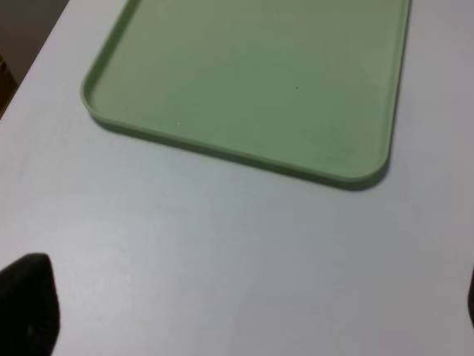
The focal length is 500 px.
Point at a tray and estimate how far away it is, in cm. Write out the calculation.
Position in the image: (265, 59)
Edges: (109, 36), (399, 77)
Size in the image = √((399 - 109)² + (77 - 36)²) = 293 px
Actual size ≈ 27.0 cm
Depth = focal length · actual size / size in the image = 500 · 27.0 / 293 = 46.1 cm
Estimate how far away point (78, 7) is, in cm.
50.6
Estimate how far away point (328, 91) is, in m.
0.448
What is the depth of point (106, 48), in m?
0.467
